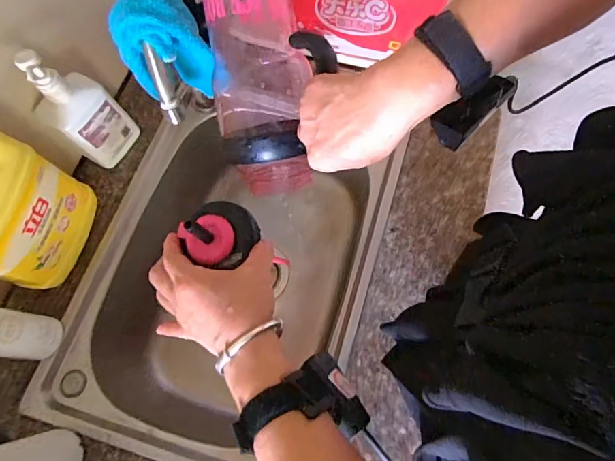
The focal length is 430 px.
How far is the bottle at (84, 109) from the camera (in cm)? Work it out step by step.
Edges: (15, 54), (128, 151)
True size ~ 19.3 cm
Size in pixels = sqrt((128 - 15)**2 + (151 - 54)**2) = 149 px
Distance = focal length * true size / size in pixels = 430 * 19.3 / 149 = 55.7 cm
